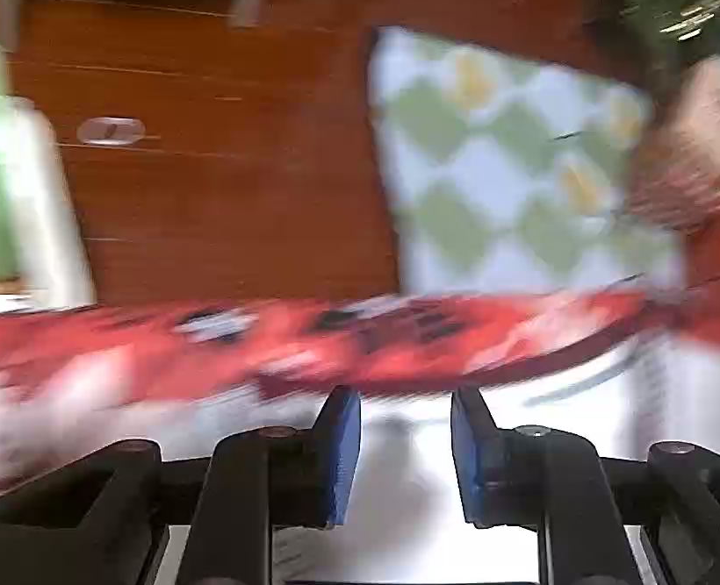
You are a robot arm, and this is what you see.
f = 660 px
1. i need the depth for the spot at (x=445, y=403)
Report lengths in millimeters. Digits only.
229
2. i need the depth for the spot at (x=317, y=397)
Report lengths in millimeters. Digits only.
214
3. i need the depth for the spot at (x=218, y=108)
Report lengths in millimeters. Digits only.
827
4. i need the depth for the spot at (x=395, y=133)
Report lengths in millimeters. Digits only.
906
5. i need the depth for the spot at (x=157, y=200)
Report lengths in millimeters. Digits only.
752
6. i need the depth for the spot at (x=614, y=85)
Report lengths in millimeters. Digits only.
1155
